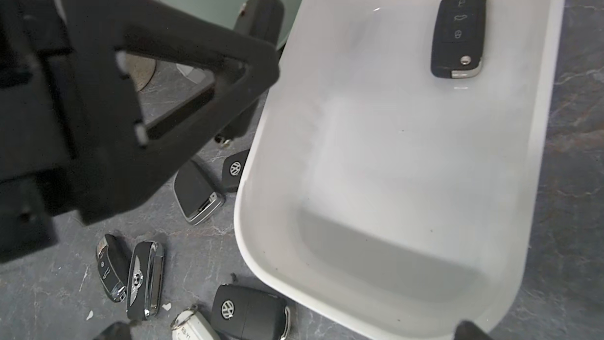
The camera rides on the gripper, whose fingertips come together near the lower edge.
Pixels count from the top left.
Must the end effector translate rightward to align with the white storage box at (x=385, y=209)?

yes

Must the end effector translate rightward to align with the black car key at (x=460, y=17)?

yes

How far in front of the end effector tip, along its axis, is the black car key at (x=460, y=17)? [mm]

189 mm

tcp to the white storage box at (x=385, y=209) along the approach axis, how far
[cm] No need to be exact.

13 cm

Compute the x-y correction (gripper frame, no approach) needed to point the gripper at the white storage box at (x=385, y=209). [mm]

right by 65 mm / down by 57 mm

